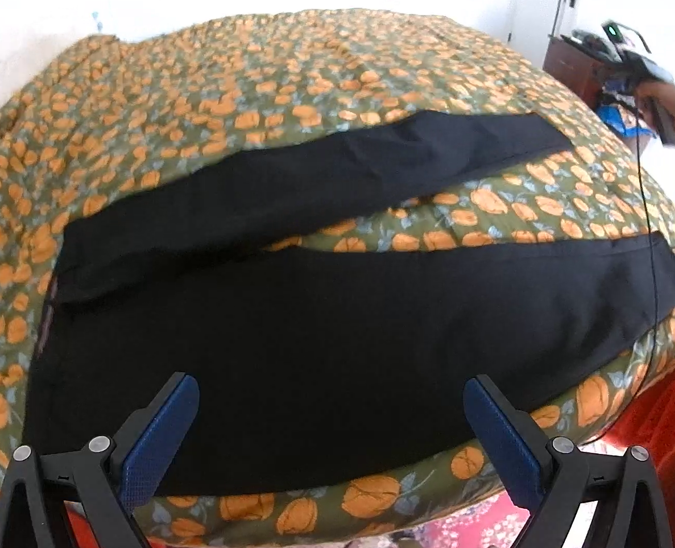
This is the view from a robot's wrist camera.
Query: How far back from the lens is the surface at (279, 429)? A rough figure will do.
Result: About 23 cm.
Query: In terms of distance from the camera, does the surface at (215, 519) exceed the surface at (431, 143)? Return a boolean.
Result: False
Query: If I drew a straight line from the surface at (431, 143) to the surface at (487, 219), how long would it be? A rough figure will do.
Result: About 15 cm.
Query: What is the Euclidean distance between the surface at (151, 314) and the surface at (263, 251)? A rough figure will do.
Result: About 13 cm.
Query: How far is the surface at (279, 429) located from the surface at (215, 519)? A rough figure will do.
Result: About 10 cm.
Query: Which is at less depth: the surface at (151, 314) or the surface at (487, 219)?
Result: The surface at (151, 314).
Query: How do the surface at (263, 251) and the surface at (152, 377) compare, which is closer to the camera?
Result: The surface at (152, 377).
